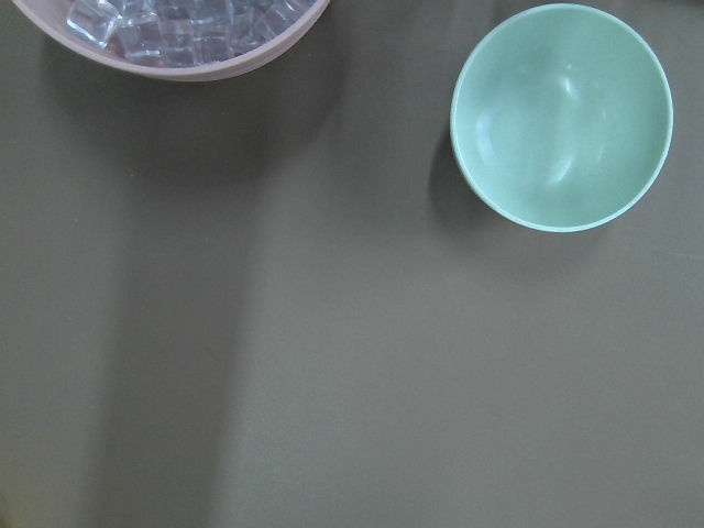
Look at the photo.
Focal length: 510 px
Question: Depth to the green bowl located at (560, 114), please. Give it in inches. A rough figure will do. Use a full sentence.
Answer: The estimated depth of the green bowl located at (560, 114) from the camera is 14 in.

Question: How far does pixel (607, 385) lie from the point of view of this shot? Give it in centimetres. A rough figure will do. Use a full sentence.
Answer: The range from the camera to pixel (607, 385) is 38 cm.

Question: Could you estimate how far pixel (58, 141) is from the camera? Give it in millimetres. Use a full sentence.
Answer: The camera sees pixel (58, 141) at a depth of 347 mm.

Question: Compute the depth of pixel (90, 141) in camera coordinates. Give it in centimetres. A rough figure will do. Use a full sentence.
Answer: In camera coordinates, pixel (90, 141) has a depth of 35 cm.

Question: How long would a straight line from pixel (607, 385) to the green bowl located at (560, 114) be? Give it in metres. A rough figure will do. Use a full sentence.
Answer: From pixel (607, 385) to the green bowl located at (560, 114) it is 0.20 m.

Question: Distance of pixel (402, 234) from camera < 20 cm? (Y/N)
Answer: N

